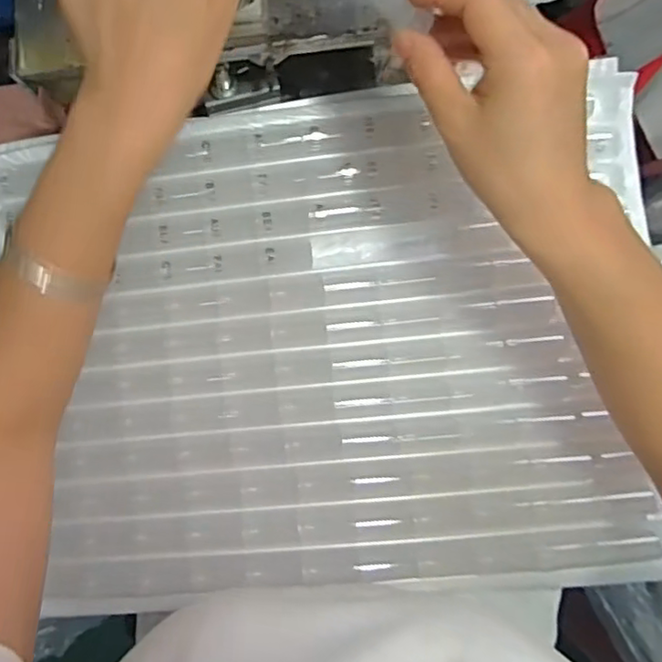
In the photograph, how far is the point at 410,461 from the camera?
1.405 feet

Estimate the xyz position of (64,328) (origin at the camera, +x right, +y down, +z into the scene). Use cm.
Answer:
(-13.7, -0.1, 29.0)

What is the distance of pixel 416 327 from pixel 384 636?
22.5 centimetres

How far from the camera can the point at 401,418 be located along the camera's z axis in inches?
16.95

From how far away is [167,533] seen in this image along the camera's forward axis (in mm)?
410

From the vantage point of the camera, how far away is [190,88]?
10.95 inches

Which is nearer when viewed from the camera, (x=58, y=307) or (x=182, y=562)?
(x=58, y=307)

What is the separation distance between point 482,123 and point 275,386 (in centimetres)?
22.0

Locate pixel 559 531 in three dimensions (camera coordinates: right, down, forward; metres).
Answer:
(0.141, 0.127, 0.438)

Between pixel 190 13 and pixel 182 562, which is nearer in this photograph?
pixel 190 13

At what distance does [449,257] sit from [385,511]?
0.179 metres

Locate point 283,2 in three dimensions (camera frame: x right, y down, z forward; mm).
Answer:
(-30, -198, 352)

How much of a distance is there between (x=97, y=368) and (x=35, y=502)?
0.483 ft

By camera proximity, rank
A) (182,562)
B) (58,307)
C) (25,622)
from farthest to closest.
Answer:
(182,562), (58,307), (25,622)

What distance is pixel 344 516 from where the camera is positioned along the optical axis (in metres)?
0.423

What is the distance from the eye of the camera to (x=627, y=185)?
1.492 feet

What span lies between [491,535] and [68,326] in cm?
30.2

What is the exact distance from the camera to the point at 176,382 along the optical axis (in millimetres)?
418

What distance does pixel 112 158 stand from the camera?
0.868 ft

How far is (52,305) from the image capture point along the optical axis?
283 mm

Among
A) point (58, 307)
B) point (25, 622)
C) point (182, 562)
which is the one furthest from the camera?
point (182, 562)

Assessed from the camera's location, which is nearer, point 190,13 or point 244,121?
point 190,13

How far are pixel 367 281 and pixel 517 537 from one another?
0.630 feet
